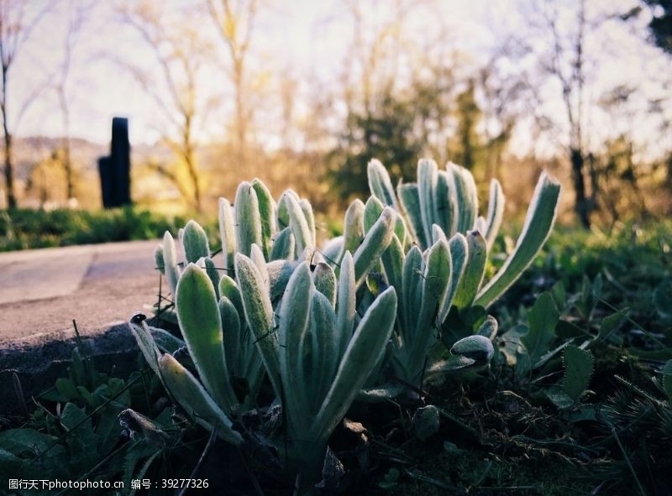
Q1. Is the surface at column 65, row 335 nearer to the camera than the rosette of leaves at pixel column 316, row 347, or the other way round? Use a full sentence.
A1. Comparing how far the rosette of leaves at pixel column 316, row 347 and the surface at column 65, row 335 are from the camera, the nearer is the rosette of leaves at pixel column 316, row 347.

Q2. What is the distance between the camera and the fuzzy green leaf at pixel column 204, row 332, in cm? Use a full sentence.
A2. The distance between the lens and the fuzzy green leaf at pixel column 204, row 332 is 41.5 centimetres.

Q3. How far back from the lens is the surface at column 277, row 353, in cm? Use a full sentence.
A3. The surface at column 277, row 353 has a depth from the camera of 41.9 centimetres.

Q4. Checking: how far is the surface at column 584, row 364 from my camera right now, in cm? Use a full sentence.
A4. The depth of the surface at column 584, row 364 is 42.9 centimetres.

